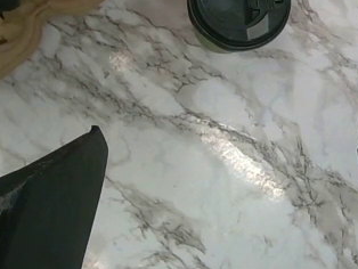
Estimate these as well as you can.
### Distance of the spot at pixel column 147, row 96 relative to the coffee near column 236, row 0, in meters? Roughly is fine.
It's about 0.15 meters.

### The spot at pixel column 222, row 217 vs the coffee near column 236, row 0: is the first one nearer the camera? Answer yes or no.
no

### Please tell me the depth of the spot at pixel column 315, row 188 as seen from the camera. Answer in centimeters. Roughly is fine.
The depth is 49 centimeters.

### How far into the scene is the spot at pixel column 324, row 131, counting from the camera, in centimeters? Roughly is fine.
That's 48 centimeters.

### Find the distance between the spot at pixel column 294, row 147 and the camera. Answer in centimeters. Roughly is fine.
Estimated at 48 centimeters.

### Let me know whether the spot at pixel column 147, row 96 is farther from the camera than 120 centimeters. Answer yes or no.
no

